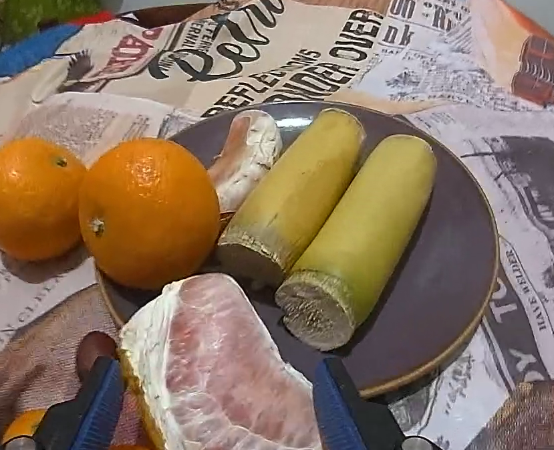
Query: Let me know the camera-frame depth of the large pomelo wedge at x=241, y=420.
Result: 4.3 inches
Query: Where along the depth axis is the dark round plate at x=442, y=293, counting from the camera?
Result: 6.4 inches
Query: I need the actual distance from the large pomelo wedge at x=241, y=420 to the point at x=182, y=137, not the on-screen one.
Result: 7.2 inches
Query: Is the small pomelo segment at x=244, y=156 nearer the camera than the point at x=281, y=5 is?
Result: yes
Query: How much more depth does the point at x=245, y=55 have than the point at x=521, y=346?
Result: 10.3 inches
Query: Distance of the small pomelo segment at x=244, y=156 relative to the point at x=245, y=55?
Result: 9.8 inches
